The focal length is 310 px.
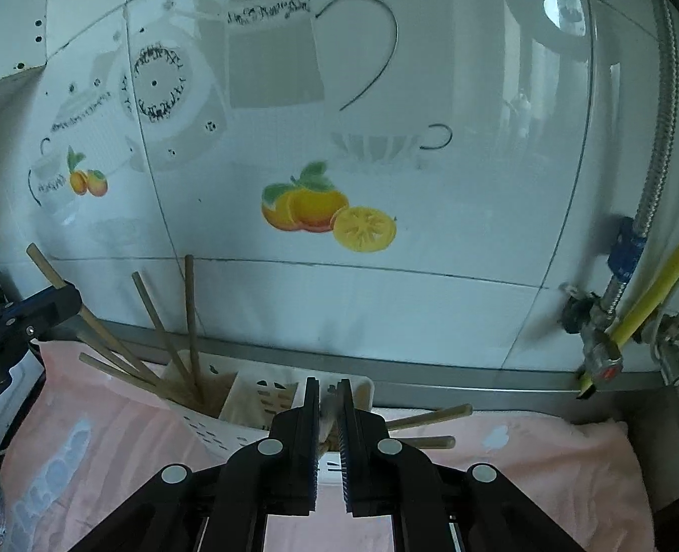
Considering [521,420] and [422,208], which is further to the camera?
[521,420]

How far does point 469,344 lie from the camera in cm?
27.4

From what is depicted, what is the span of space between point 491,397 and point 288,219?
26.4 cm

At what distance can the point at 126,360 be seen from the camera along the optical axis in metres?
0.201

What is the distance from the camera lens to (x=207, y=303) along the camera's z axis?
0.970 feet

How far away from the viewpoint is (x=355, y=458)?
0.073 metres

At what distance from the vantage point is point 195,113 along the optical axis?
183 mm

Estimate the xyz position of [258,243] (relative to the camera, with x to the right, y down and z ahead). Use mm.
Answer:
(-66, -27, 244)

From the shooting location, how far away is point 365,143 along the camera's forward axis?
0.186 metres

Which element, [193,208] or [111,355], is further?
[193,208]

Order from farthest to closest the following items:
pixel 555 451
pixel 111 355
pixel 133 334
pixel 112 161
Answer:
pixel 133 334 > pixel 555 451 > pixel 112 161 > pixel 111 355

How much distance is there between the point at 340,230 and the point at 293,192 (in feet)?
0.145

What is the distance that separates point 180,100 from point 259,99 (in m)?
0.064

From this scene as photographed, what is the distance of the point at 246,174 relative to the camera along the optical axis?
0.209m

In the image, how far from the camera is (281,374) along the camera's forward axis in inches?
10.60

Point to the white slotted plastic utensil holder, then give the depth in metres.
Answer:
(244, 415), 0.268 metres

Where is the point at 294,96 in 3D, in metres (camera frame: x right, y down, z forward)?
(-0.027, -0.116, 0.173)

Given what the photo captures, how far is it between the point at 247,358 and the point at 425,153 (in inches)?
10.34
